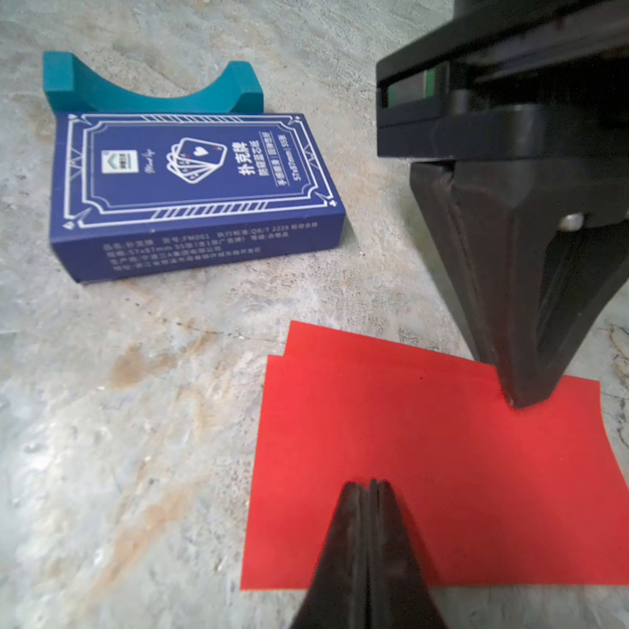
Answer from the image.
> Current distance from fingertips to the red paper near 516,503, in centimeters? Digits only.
4.9
